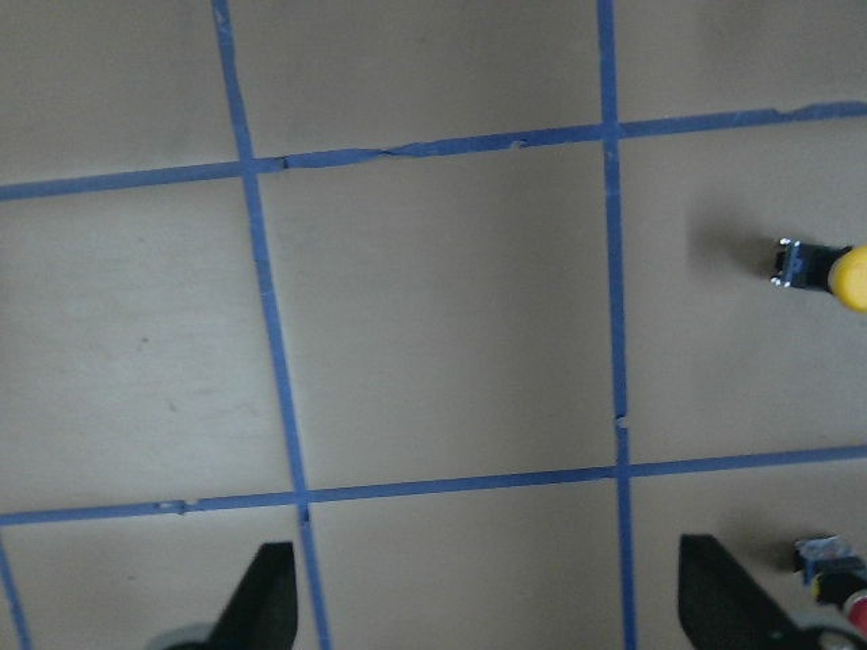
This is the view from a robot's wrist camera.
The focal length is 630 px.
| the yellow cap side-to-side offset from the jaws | 9 inches right |
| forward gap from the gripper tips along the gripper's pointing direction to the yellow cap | 8 inches |
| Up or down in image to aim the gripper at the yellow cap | up |
